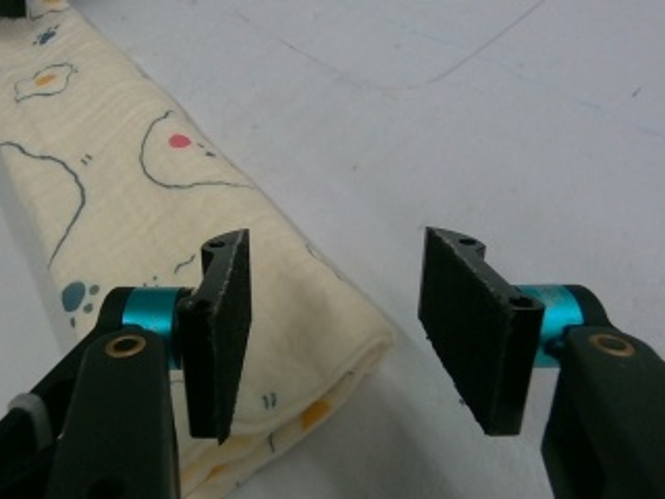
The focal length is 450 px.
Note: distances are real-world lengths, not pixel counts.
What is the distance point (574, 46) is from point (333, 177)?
3.95 inches

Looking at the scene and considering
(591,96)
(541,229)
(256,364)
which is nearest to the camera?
(256,364)

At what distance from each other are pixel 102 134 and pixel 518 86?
16.7 centimetres

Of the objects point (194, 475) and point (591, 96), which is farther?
point (591, 96)

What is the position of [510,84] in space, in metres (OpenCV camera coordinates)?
(0.063, -0.059, 0.168)

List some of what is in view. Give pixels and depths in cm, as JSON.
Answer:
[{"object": "cloth", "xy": [161, 217], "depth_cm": 15.2}]

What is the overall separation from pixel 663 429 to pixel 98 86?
0.776 ft

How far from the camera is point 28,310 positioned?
155 mm

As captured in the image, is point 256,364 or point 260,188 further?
point 260,188

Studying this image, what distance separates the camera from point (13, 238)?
6.94 inches

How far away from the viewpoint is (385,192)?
6.02 inches

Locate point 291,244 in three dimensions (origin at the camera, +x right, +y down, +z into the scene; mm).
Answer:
(-11, -1, 122)

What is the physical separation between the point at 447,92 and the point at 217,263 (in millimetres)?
125

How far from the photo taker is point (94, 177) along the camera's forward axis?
0.567 ft

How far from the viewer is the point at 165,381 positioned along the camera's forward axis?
58 mm

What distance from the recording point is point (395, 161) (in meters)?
0.159

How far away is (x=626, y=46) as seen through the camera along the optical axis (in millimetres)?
167

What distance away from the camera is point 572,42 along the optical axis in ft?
0.568
